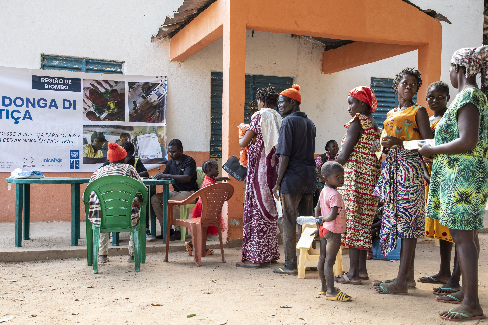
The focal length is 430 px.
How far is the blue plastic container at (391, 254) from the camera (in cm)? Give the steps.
Edge pixels: (372, 249), (400, 249)
True size ≈ 35.0 cm
Size in the image = 400 - 372 = 28 px
Depth = focal length * true size / size in the image = 430 * 35.0 / 28 = 537.5 cm
